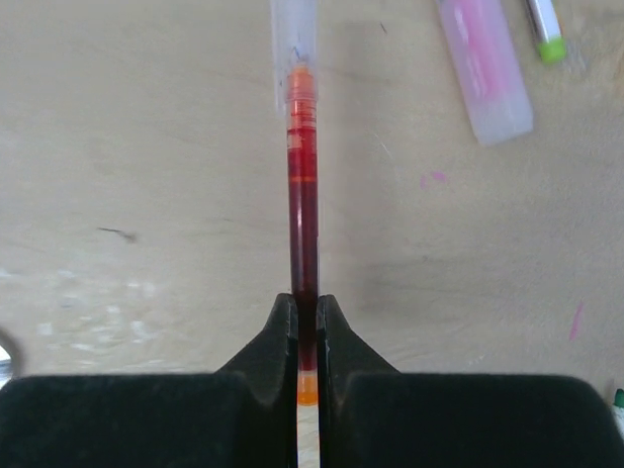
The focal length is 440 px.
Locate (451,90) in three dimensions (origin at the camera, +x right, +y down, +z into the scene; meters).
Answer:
(0.060, -0.062, 0.188)

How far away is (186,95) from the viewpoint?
0.613 feet

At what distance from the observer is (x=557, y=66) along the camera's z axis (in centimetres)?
18.9

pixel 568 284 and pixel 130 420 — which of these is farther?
pixel 568 284

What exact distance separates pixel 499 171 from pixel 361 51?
7.9 centimetres

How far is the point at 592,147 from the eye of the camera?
18.9 centimetres

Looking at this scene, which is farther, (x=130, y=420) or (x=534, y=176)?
(x=534, y=176)

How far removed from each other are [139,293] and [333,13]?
0.146m

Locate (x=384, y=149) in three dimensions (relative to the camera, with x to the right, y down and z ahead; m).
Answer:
(0.031, -0.036, 0.188)

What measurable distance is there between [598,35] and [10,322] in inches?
11.12

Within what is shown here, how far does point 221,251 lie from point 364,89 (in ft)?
0.302

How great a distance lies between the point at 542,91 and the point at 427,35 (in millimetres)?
56

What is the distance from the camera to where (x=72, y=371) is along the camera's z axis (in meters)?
0.188

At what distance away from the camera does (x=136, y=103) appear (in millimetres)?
187

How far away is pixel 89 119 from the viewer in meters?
0.187

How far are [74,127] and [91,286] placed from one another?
6.8cm

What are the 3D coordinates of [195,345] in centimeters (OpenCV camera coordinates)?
(-5.0, 4.8, 18.8)

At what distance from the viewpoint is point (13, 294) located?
0.614ft

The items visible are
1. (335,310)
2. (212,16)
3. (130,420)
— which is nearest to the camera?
(130,420)

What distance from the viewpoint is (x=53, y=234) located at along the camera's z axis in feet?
0.613

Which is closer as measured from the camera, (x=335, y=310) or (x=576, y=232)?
(x=335, y=310)

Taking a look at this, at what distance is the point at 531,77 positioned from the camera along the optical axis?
18.9 centimetres

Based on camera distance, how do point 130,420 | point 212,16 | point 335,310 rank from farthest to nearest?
point 212,16, point 335,310, point 130,420
